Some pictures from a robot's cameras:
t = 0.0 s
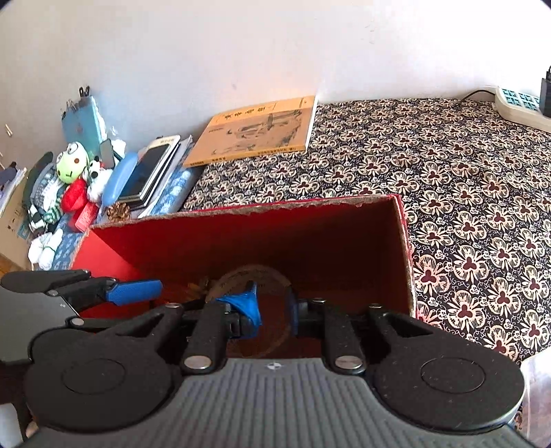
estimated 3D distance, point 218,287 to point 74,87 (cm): 82.5
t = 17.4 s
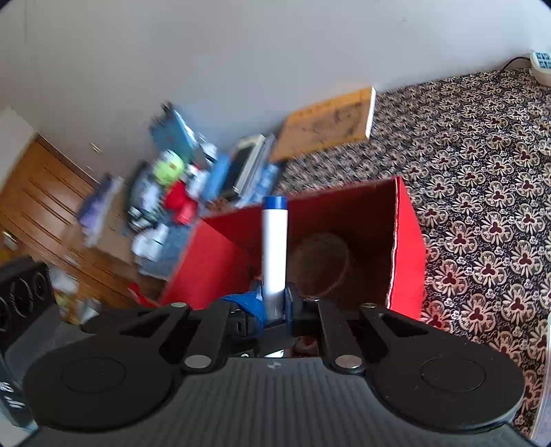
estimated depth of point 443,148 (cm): 31.4
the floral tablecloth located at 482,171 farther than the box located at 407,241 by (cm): 7.2
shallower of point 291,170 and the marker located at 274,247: marker located at 274,247
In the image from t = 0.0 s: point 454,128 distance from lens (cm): 32.6
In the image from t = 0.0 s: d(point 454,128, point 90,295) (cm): 51.0
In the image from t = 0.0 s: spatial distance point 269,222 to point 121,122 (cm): 71.8
